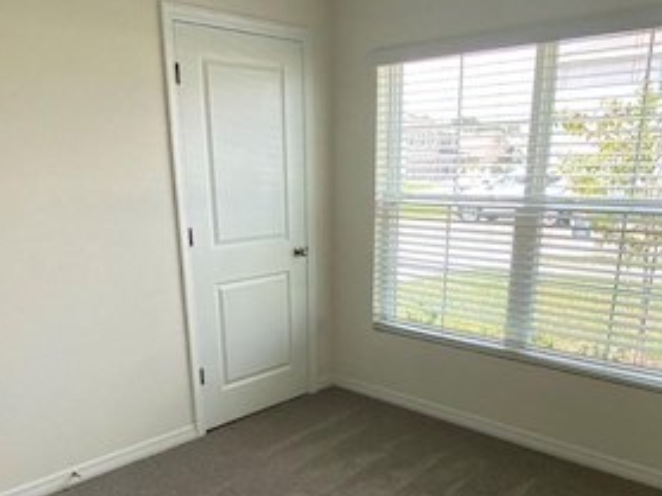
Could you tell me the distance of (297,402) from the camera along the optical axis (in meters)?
3.72

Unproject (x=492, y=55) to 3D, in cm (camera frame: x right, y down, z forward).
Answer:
(74, -84, 310)

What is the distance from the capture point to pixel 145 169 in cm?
295

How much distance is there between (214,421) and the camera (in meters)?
3.32

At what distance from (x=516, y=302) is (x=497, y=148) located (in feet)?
2.42

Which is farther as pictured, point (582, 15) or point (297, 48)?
point (297, 48)

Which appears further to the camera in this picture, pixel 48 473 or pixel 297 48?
pixel 297 48

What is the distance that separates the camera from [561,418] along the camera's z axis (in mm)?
2954

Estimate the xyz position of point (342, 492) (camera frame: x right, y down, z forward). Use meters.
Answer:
(0.05, 1.09, 2.64)

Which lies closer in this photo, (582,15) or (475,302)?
(582,15)

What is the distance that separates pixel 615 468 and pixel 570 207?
1.21 meters

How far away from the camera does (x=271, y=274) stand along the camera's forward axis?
11.7ft

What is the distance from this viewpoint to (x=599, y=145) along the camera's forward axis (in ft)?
9.10

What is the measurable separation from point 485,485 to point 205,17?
246 cm

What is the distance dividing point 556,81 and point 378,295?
1450mm

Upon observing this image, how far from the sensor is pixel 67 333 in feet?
8.92

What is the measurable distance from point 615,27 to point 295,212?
1.76 meters

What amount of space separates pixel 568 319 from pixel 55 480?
2.45 m

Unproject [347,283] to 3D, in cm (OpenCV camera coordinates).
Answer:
(10, 25, 384)

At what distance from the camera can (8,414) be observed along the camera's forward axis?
2.54 metres

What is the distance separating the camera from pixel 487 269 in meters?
3.20
